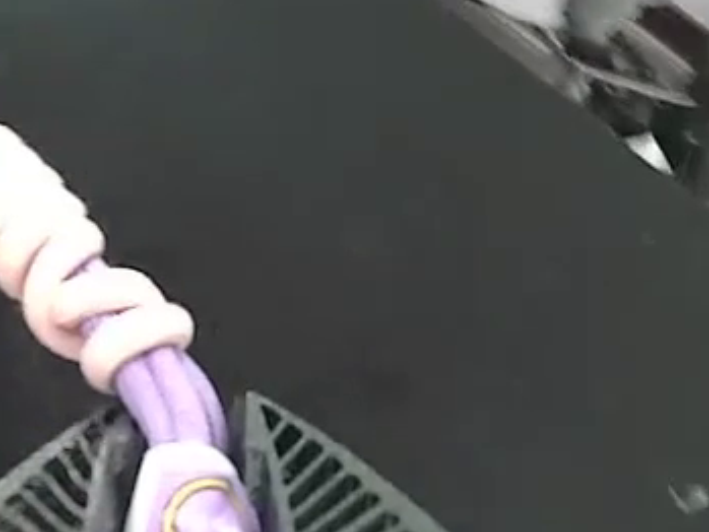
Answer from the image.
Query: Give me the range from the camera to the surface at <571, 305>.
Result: 458 millimeters
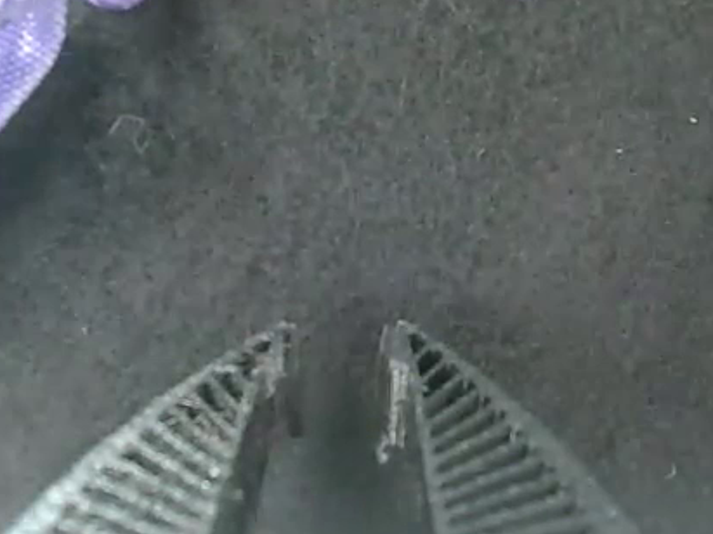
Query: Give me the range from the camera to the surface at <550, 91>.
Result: 164 millimeters
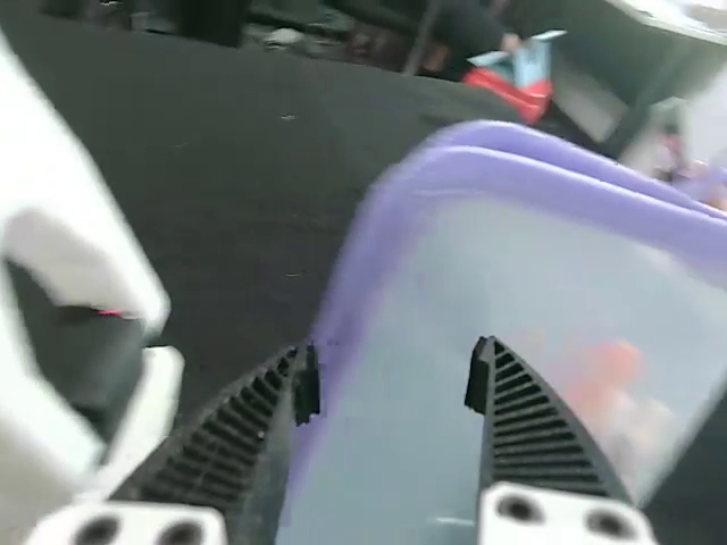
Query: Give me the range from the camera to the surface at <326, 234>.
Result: 402 millimeters
